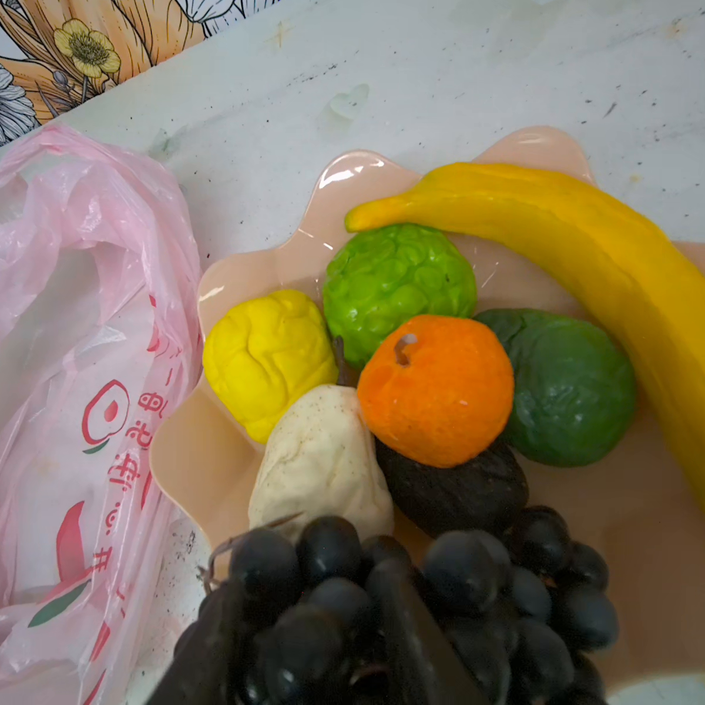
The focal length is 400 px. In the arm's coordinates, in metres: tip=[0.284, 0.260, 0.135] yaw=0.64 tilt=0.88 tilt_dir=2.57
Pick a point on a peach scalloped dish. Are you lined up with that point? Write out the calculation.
Peach scalloped dish: pixel (369, 165)
Where the gripper would land if it went straight down: (403, 556)
Offset right in the image ~ 0.008 m, ignoring height (the point only appears left of the landing spot because of the viewpoint)
Offset up in the image ~ 0.186 m
Image right, in the arm's axes = (cos(yaw), sin(yaw)) = (cos(0.64), sin(0.64)) = (0.802, 0.597)
Image up, in the arm's axes = (-sin(yaw), cos(yaw)) = (-0.597, 0.802)
Move = offset right * image right + offset up * image up = 0.008 * (0.802, 0.597) + 0.186 * (-0.597, 0.802) = (-0.105, 0.154) m
New position = tip + move = (0.284, 0.260) + (-0.105, 0.154) = (0.179, 0.414) m
Length of the move = sqrt((-0.105)**2 + 0.154**2) = 0.186 m
Lined up (within 0.02 m)? 0.186 >= 0.02, so no
